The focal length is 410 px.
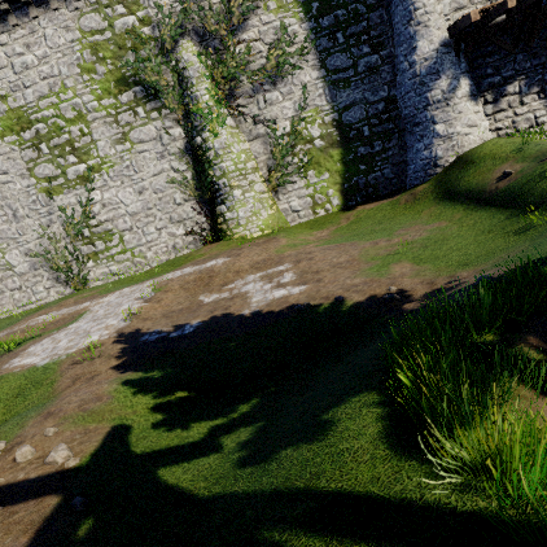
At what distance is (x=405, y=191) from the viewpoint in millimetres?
19077

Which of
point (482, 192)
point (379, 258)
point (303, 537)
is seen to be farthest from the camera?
point (482, 192)

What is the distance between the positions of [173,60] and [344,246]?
40.1 ft

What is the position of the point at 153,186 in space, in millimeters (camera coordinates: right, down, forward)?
(-5881, -4317, 21347)

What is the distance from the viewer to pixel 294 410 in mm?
5509

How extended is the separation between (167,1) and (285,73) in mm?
5985

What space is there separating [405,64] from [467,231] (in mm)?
9240

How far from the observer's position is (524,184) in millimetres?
11862

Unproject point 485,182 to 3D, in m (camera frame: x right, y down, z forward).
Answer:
(7.44, -3.17, 14.14)

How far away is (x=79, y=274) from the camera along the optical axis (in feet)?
72.9

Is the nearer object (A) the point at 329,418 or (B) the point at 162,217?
(A) the point at 329,418

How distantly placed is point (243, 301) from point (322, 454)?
28.7ft

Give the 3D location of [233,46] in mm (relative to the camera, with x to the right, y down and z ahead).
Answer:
(-1701, -10266, 19411)

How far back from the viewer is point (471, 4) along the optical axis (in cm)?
1650

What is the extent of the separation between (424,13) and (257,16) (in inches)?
293

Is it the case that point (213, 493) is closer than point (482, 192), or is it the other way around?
point (213, 493)

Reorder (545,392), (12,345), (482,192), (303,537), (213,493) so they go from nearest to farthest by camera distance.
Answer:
1. (303,537)
2. (545,392)
3. (213,493)
4. (482,192)
5. (12,345)

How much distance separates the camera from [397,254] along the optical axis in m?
12.3

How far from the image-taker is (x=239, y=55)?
19.9 metres

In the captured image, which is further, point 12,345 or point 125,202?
point 125,202

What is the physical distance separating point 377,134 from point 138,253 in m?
13.6

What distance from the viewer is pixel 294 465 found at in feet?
12.4

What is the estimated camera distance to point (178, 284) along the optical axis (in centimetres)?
1626
